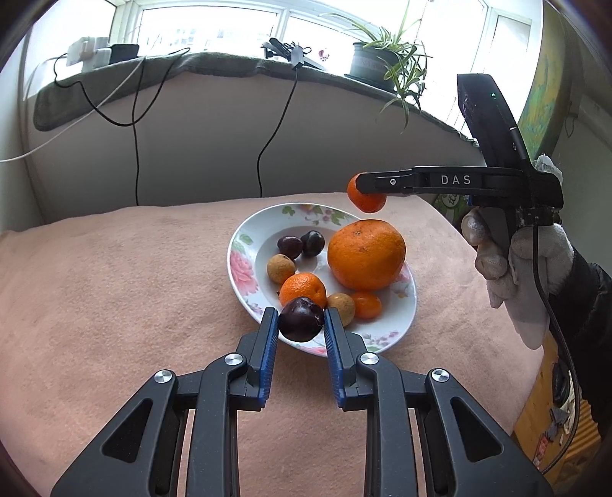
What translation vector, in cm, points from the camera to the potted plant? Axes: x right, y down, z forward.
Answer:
[19.9, -37.7, 32.7]
